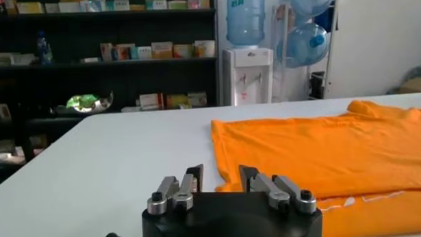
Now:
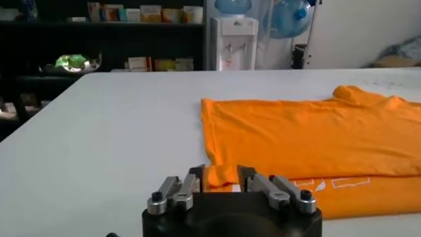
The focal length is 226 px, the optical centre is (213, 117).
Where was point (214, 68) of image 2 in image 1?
[229, 102]
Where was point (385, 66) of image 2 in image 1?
[412, 90]
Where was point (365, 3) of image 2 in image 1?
[382, 26]
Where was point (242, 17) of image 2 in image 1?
[256, 48]
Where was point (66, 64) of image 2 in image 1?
[77, 104]
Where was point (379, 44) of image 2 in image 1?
[402, 66]
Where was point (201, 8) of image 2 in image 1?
[213, 42]
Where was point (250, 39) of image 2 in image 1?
[265, 69]
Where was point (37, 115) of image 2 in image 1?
[12, 177]
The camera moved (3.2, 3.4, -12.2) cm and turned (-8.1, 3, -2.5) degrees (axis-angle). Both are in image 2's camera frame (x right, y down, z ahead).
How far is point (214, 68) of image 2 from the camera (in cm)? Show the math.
Same point in image 1: (229, 102)
Lens distortion: small
With the camera's turn undone = (229, 102) rotated by (8.1, -3, 2.5) degrees = (219, 70)
Disparity in x = 219 - 214 = 5 px, too small to triangulate
Depth by eye ≈ 172.1 cm
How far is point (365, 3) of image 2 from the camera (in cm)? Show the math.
Same point in image 1: (382, 26)
Lens distortion: small
With the camera's turn undone = (382, 26) rotated by (8.1, -3, 2.5) degrees = (379, -1)
Disparity in x = 379 - 365 = 14 px
Pixels from centre = 379 - 213 = 166 px
Depth = (focal length * move right - pixels from centre * move ahead) / disparity = (226 * 3.2 - 166 * (-12.2)) / 14 = (723.2 - (-2025.2)) / 14 = 2748.4 / 14 = 196.3 cm
